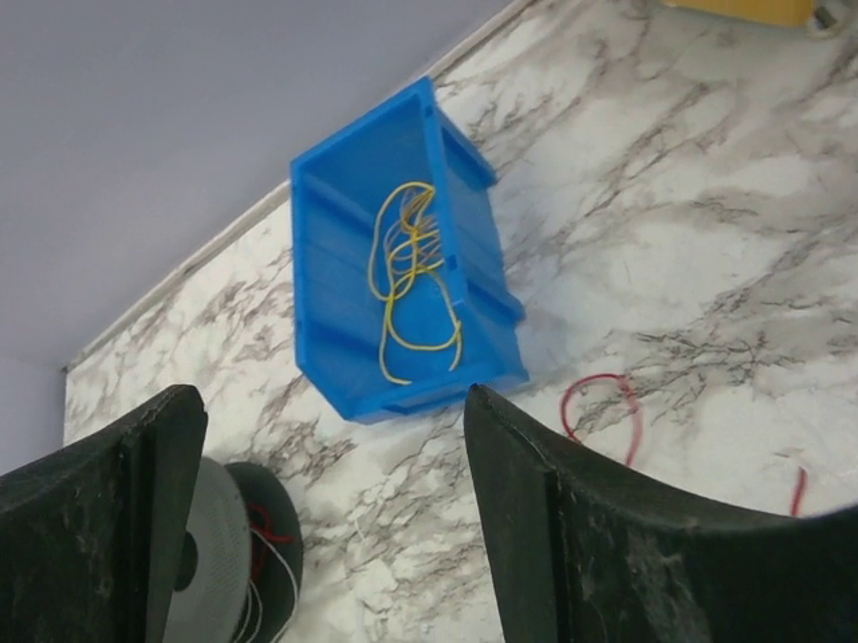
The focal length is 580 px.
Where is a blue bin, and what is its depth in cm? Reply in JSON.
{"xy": [401, 146], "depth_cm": 51.6}
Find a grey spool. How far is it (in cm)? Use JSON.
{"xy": [208, 602], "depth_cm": 50.9}
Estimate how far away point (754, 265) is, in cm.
37.8
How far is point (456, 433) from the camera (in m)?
0.480
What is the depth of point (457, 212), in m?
0.449
